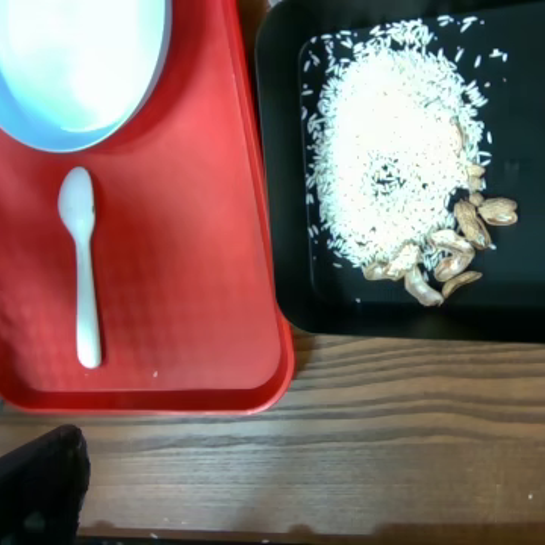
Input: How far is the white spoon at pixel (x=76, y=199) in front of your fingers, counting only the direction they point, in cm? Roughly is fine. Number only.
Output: 28
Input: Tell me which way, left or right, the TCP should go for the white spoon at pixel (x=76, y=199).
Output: left
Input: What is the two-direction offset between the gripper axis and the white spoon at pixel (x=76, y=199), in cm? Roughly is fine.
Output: left 19, then down 3
